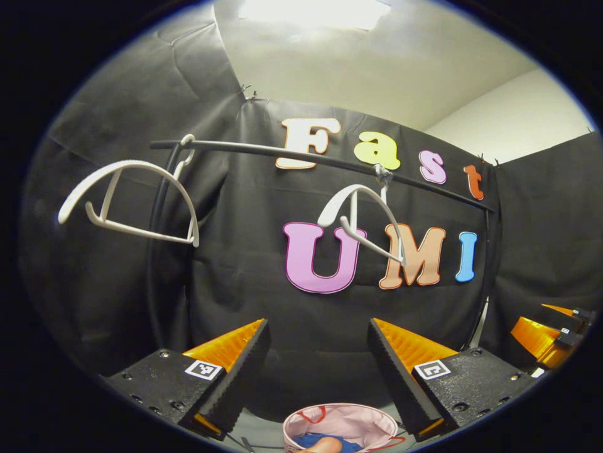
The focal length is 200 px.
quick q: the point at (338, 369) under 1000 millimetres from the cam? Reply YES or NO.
YES
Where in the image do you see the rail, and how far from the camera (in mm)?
(320, 160), 316 millimetres
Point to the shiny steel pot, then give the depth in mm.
This image doesn't seem to have a shiny steel pot in it.
